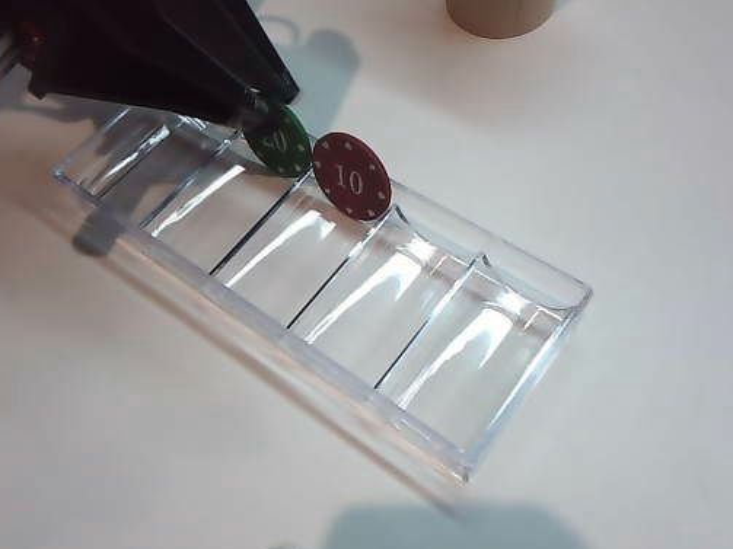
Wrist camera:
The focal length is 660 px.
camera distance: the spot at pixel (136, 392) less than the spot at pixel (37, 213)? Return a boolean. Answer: True
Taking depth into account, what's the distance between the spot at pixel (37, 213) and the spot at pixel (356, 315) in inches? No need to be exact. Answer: 6 inches
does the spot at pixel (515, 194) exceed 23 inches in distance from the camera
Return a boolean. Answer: False
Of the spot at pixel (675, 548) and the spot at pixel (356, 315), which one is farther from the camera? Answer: The spot at pixel (356, 315)
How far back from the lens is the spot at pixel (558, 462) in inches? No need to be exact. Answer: 9 inches
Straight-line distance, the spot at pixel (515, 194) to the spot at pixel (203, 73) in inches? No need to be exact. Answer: 5 inches
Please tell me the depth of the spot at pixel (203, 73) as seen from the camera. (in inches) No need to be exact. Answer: 9 inches
